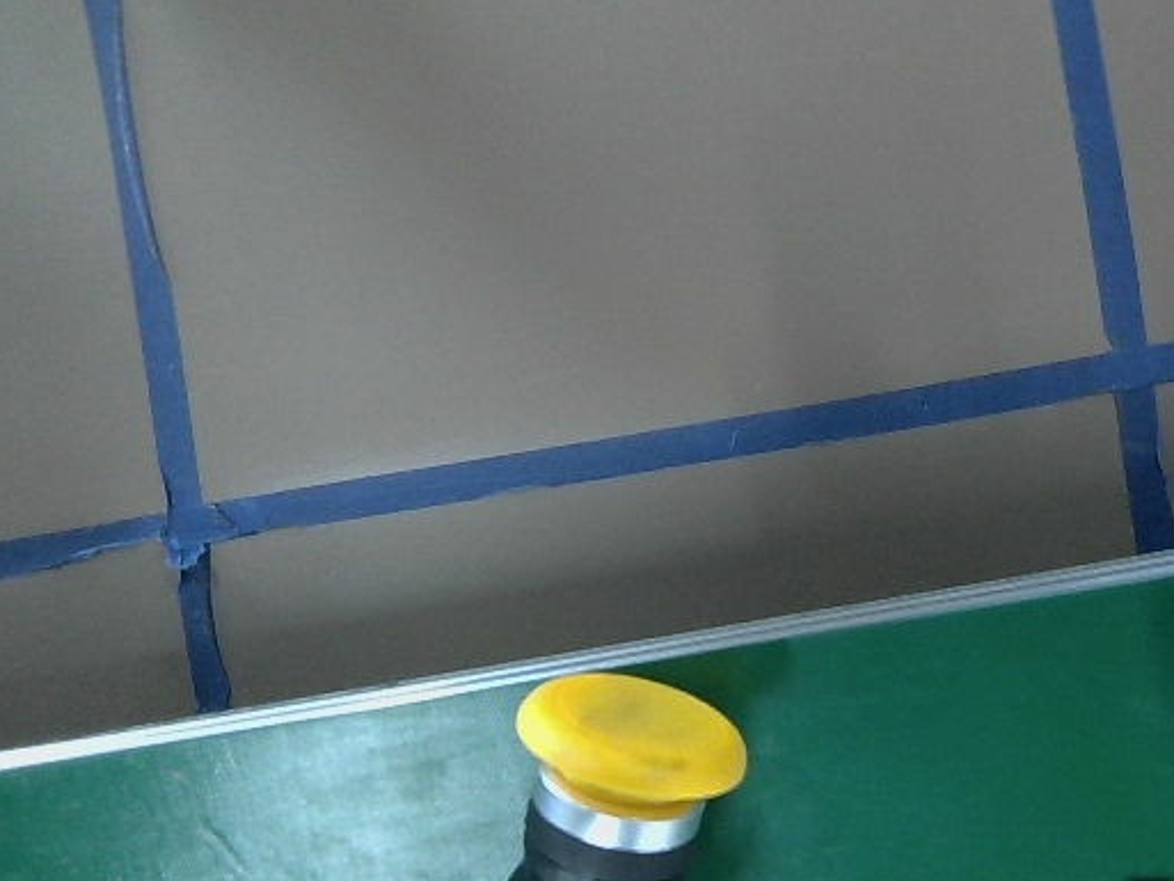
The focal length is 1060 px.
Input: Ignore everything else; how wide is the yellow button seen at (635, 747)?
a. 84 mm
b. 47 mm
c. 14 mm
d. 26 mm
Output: d
